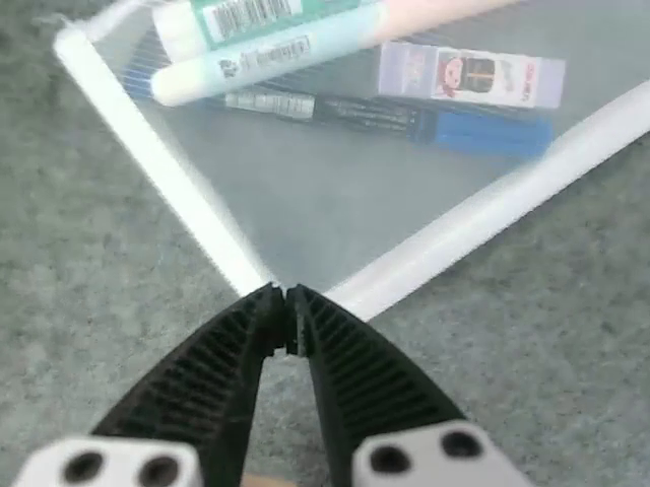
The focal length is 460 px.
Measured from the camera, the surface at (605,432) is 19.7 cm away.
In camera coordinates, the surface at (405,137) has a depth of 14.8 cm.
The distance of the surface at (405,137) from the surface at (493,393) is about 11.2 cm.
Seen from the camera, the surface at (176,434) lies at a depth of 8.3 cm.
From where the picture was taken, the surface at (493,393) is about 18.8 cm away.
